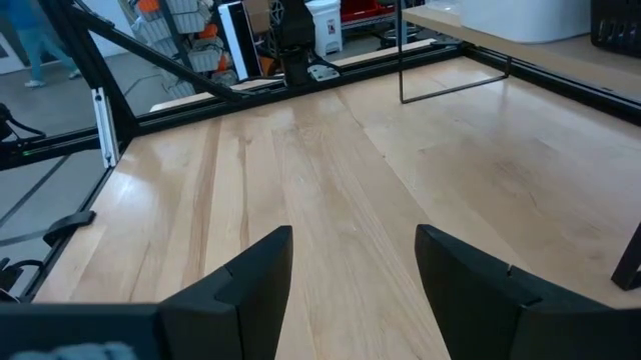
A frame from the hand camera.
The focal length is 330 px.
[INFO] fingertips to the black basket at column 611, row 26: 23.0 centimetres
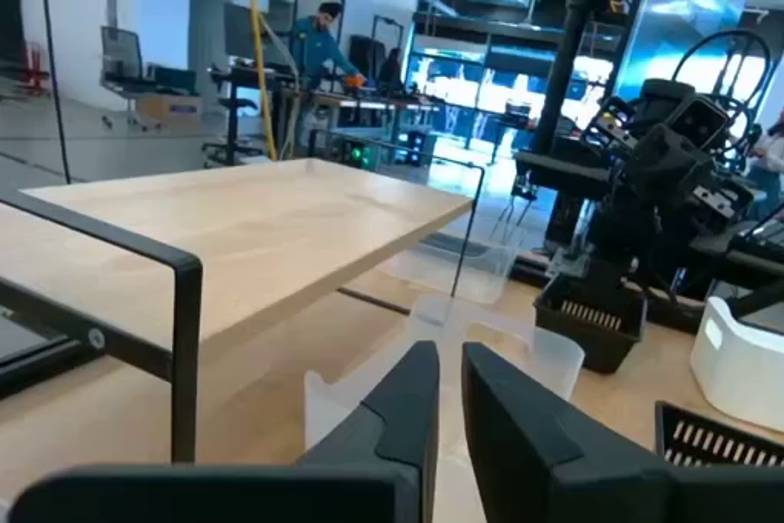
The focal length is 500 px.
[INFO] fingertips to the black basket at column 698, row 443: 36.6 centimetres
